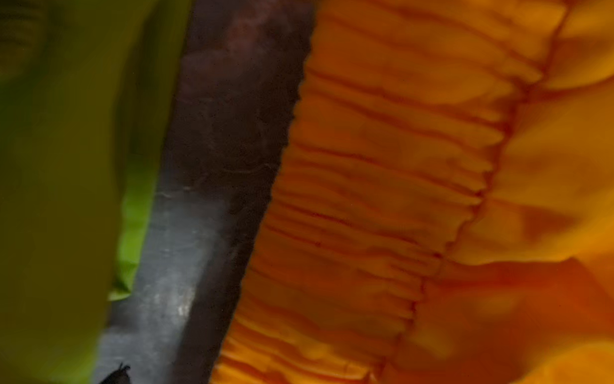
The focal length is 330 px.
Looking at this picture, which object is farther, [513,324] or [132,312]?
[132,312]

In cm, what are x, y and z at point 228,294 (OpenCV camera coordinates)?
(-2.7, 3.3, 11.3)

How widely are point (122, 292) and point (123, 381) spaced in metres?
0.024

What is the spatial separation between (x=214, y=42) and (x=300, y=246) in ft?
0.183

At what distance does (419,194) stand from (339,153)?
0.018 metres

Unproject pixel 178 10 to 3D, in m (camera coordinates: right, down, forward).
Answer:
(-0.032, -0.042, 0.083)

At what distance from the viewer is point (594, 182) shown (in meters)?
0.064

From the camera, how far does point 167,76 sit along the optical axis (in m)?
0.086

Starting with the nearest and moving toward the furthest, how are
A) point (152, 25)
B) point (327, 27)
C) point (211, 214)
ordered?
point (327, 27)
point (152, 25)
point (211, 214)

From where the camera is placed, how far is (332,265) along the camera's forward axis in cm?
7.4

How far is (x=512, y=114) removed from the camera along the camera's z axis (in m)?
0.064

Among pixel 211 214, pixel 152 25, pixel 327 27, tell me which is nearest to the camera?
pixel 327 27

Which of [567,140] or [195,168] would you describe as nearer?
[567,140]

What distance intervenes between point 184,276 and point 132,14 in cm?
7.0

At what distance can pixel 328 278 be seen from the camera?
0.245ft

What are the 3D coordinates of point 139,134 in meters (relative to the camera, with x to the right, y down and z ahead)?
(-0.045, -0.014, 0.088)

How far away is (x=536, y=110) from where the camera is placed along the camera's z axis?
63 mm

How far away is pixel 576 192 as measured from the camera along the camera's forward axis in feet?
0.214

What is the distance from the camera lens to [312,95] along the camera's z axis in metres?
0.064

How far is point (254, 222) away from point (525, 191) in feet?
0.240

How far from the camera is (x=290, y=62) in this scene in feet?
0.317

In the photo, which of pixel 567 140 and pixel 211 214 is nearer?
pixel 567 140

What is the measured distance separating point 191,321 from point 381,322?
6.7cm
